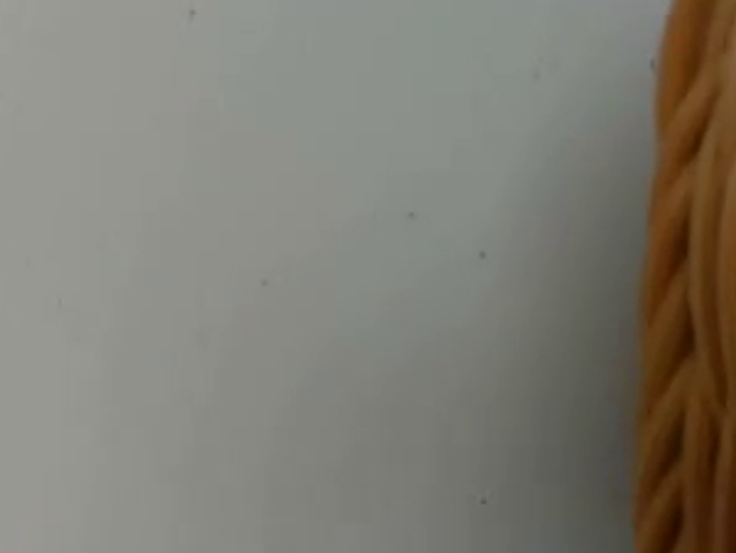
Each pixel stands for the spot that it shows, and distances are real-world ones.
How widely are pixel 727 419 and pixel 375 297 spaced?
0.249ft

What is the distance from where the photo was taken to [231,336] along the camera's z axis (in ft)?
0.65

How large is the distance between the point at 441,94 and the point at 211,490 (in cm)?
6.3

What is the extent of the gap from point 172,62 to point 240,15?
0.01 metres

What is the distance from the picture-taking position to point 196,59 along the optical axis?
0.615 feet

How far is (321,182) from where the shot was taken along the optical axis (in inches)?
7.92

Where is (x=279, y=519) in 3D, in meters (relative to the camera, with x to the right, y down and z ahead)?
(-0.012, 0.033, 0.205)

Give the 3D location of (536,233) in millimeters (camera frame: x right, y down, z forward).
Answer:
(25, -6, 218)

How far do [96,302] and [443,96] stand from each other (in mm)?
57

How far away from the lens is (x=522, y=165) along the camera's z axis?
216 mm

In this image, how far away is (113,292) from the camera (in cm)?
18.6

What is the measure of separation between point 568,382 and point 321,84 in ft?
0.20

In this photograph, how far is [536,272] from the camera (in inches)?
8.62

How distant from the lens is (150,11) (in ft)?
0.60

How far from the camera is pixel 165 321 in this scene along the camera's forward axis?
19.1 centimetres

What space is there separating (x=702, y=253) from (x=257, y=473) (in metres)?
0.08

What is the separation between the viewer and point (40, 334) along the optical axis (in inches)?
7.14

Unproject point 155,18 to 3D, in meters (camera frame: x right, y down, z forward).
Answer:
(-0.026, -0.031, 0.183)
